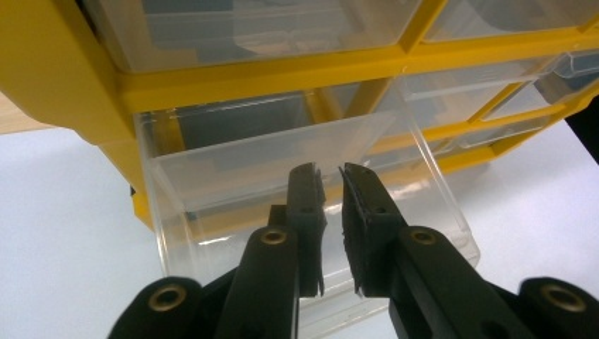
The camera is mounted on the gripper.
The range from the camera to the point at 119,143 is 121 millimeters.
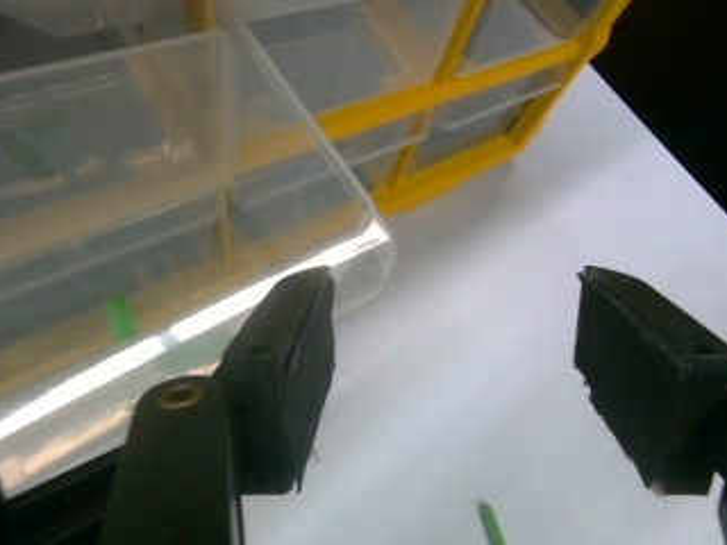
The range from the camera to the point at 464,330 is 331 millimeters.
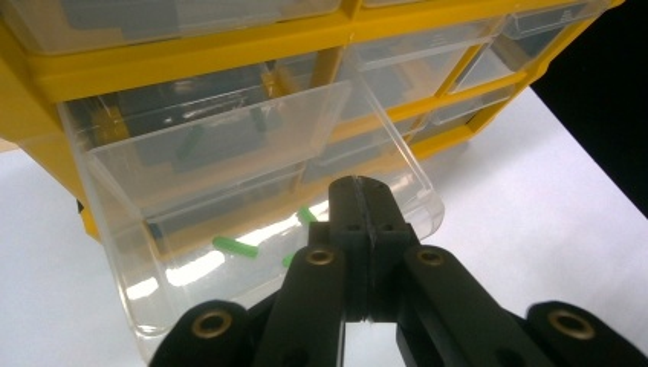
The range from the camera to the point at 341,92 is 161 millimeters.
